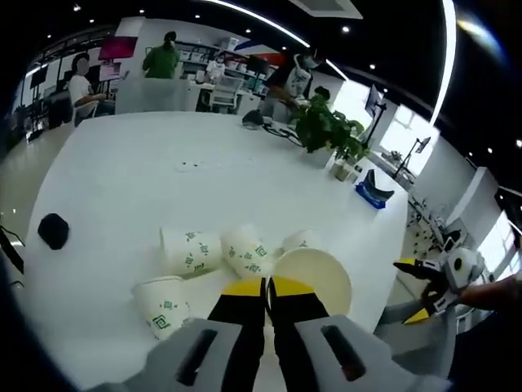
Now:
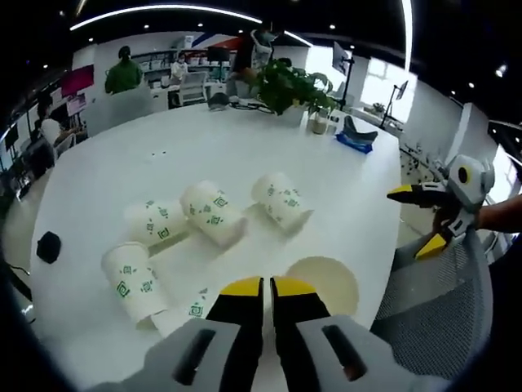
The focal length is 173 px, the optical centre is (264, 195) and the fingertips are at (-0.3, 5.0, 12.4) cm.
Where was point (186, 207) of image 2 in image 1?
[225, 247]
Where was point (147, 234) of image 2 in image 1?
[184, 267]
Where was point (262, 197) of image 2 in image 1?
[293, 249]
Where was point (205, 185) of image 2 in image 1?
[248, 231]
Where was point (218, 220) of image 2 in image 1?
[257, 268]
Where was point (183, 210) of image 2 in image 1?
[221, 248]
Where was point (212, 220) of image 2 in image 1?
[251, 268]
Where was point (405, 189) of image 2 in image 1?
[409, 261]
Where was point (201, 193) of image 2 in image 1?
[243, 239]
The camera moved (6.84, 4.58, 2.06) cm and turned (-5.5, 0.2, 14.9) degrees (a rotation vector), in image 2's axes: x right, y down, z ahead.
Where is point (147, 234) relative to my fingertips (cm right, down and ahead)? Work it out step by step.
In image 1: (184, 267)
Lens distortion: too large to triangulate
Depth by eye ≈ 17.6 cm
Right of the camera ≈ -14.8 cm
Down from the camera ≈ 4.9 cm
Offset = (right, down, depth) - fingertips = (-14.8, 4.9, 17.6) - (-0.3, 5.0, 12.4) = (-14.5, -0.1, 5.2) cm
Would the fingertips close on that exact spot? no
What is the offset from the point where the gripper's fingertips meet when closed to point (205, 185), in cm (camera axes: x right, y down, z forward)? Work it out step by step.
In image 1: (248, 231)
Lens distortion: small
Without the rotation = (248, 231) rotated by (5.5, -0.2, -14.9) degrees = (255, 217)
Disparity in x = 255 - 205 = 50 px
Pixels from centre = 255 - 264 = -9 px
Depth = (focal length × move right - pixels from centre × move ahead) / disparity = (173 × 6.84 - (-9) × 2.06) / 50 = (1183.32 - (-18.54)) / 50 = 1201.86 / 50 = 24.0 cm
Right of the camera ≈ -8.7 cm
Down from the camera ≈ -1.5 cm
Offset = (right, down, depth) - fingertips = (-8.7, -1.5, 24.0) - (-0.3, 5.0, 12.4) = (-8.4, -6.5, 11.6) cm
Would the fingertips close on that exact spot? no
